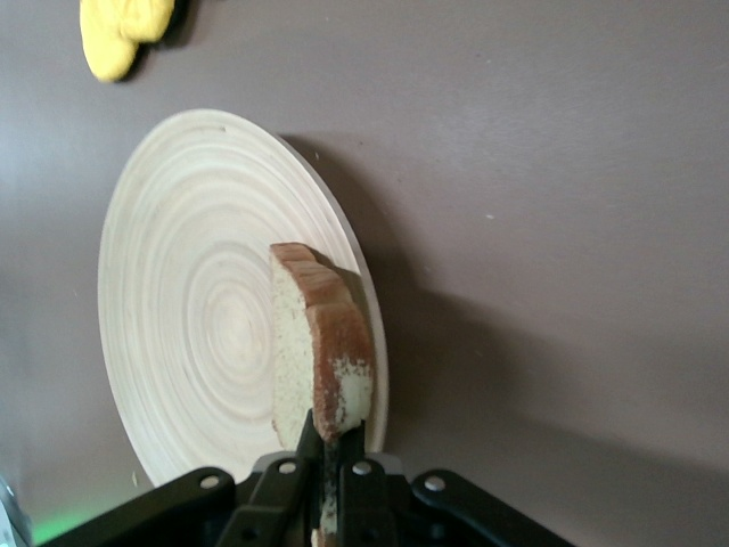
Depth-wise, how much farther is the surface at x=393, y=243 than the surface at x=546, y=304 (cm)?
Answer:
4.6 centimeters
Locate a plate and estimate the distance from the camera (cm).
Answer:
x=216, y=331, 33.2 centimeters
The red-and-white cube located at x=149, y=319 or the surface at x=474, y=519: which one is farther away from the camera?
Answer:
not visible
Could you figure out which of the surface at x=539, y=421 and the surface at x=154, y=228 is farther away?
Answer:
the surface at x=154, y=228
